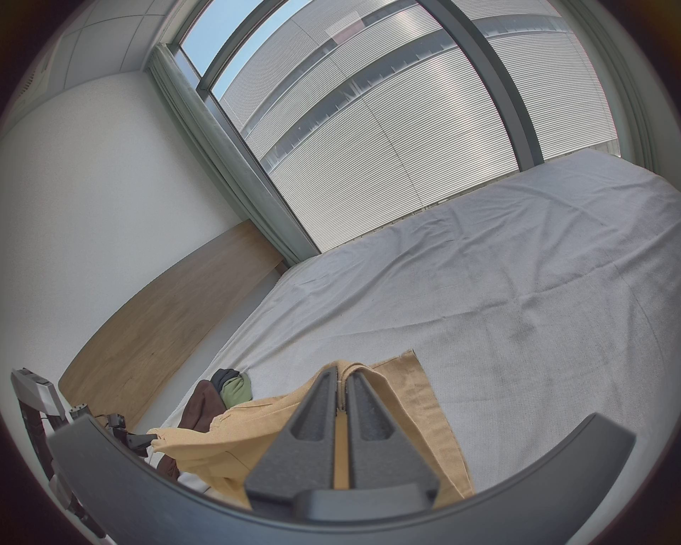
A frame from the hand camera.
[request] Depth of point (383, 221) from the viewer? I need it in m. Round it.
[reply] 1.02
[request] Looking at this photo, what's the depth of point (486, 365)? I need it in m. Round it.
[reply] 0.19
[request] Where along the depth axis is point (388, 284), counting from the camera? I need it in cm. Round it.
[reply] 49
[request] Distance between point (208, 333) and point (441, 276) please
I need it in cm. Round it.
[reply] 104
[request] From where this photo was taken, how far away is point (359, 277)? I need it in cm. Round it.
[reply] 61
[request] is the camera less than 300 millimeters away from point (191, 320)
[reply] No
